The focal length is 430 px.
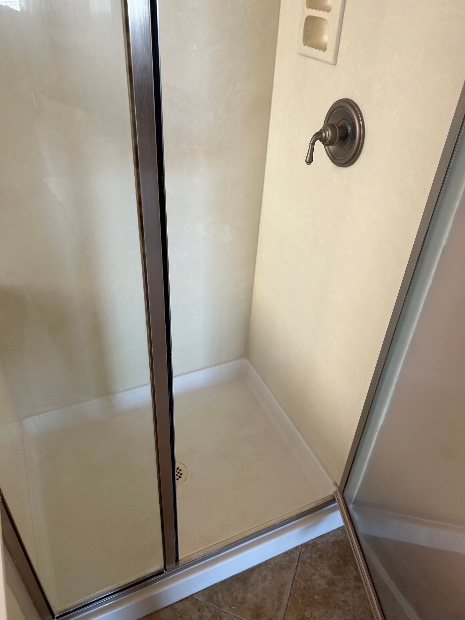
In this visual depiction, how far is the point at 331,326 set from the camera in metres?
1.35

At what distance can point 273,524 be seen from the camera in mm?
1377

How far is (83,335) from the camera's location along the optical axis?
1.11 metres

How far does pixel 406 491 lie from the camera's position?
44.7 inches

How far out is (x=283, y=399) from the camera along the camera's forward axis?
5.79 ft

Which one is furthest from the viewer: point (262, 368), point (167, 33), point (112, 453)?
point (262, 368)

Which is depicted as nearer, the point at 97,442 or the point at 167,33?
the point at 97,442

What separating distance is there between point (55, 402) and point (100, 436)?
0.15m

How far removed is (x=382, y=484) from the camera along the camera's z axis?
123cm

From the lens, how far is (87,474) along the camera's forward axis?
3.48 feet

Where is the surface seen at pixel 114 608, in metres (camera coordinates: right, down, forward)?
(-0.32, 0.80, 1.16)

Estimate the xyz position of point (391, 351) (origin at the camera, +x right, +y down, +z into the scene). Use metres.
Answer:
(0.42, 0.11, 1.13)

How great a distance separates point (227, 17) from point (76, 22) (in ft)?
2.53

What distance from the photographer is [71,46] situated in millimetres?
723

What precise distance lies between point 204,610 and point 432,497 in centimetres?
75

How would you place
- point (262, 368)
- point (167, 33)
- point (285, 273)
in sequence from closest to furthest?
point (167, 33) < point (285, 273) < point (262, 368)

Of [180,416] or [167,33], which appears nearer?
[167,33]

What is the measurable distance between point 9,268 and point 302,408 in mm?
1109

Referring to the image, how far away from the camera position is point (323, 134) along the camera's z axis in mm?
1085

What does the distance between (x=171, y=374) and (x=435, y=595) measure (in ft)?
2.82

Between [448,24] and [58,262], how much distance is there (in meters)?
0.93

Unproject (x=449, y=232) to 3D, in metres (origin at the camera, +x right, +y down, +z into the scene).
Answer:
(0.46, -0.16, 0.90)
